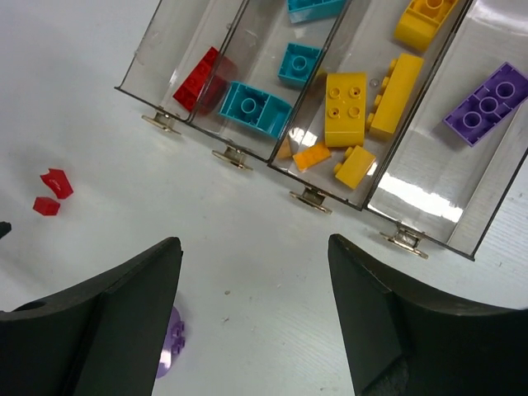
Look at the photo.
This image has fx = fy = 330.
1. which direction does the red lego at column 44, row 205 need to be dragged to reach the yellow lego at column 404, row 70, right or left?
right
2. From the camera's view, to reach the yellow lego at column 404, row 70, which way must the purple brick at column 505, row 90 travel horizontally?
left
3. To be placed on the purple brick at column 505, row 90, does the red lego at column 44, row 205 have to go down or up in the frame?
up
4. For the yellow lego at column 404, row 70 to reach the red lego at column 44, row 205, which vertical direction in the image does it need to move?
down
